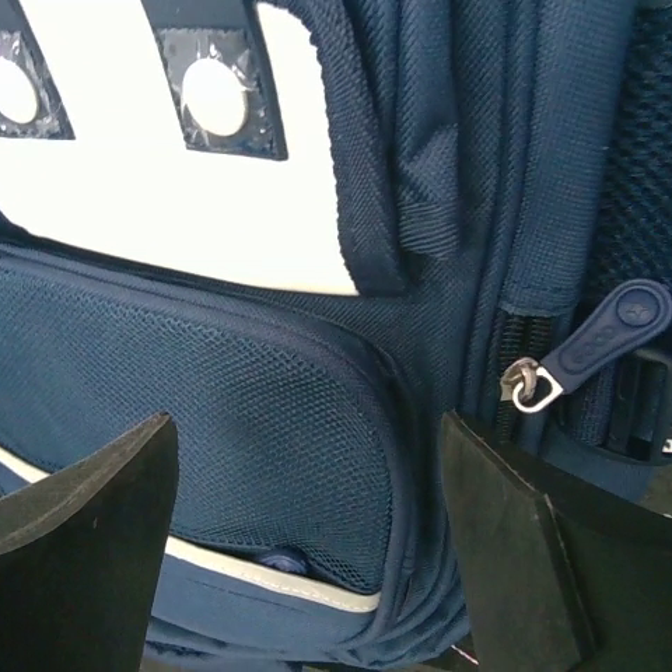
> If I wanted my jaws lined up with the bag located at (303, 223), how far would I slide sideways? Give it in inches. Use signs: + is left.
-0.2
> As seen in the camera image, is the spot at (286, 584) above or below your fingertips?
below
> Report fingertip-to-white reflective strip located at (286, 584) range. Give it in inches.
3.1
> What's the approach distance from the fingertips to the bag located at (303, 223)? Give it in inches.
0.6
